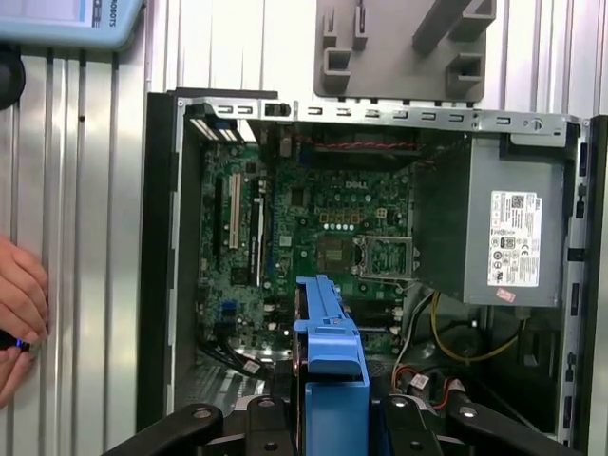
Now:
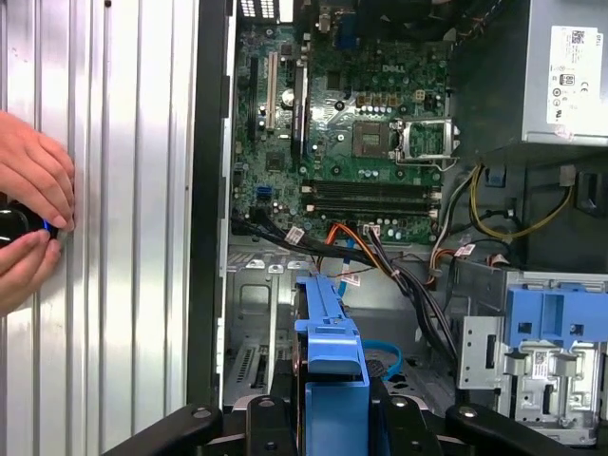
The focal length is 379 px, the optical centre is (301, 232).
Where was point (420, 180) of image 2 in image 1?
[383, 294]
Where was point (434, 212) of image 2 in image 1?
[396, 328]
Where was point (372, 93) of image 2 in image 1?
[335, 209]
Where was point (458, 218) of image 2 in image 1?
[421, 329]
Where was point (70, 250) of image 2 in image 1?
[44, 355]
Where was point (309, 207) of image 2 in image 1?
[271, 325]
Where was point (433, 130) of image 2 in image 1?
[396, 245]
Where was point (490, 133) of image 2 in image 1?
[441, 274]
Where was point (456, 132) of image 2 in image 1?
[416, 254]
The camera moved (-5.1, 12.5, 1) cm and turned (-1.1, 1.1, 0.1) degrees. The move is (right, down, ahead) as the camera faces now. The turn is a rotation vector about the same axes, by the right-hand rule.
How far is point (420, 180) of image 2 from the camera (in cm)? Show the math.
Same point in image 1: (383, 294)
Lens distortion: small
Without the rotation = (383, 294) rotated by (1.1, -1.1, -0.1) degrees = (375, 286)
Disparity in y = 286 - 180 = 106 px
Pixels from centre = 286 - 232 = 54 px
Depth = (focal length * move down - pixels from centre * move ahead) / disparity = (379 * 12.5 - 54 * 1) / 106 = (4737.5 - 54) / 106 = 4683.5 / 106 = 44.2 cm
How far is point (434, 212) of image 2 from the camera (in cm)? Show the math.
Same point in image 1: (396, 328)
Lens distortion: small
Without the rotation = (396, 328) rotated by (1.1, -1.1, -0.1) degrees = (388, 320)
Disparity in y = 320 - 212 = 108 px
Pixels from centre = 320 - 232 = 88 px
Depth = (focal length * move down - pixels from centre * move ahead) / disparity = (379 * 12.5 - 88 * 1) / 108 = (4737.5 - 88) / 108 = 4649.5 / 108 = 43.1 cm
